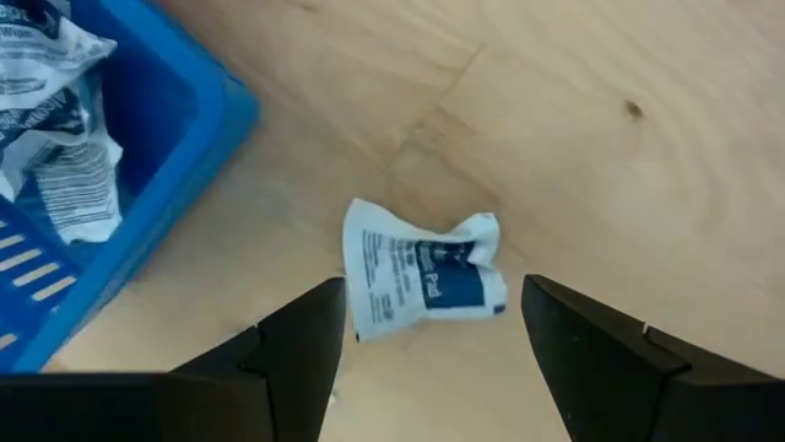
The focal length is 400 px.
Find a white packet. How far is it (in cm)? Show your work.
Location: (423, 274)
Endpoints: (346, 271), (495, 253)
Size in pixels = √((495 − 346)² + (271 − 253)²) = 150 px
True size ≈ 4.9 cm
Distance from the camera = focal length × true size / size in pixels = 400 × 4.9 / 150 = 13.1 cm
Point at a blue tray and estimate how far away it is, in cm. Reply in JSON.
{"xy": [180, 108], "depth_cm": 12.3}
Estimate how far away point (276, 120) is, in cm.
12.4
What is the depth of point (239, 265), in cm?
13.7
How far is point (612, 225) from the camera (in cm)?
12.4
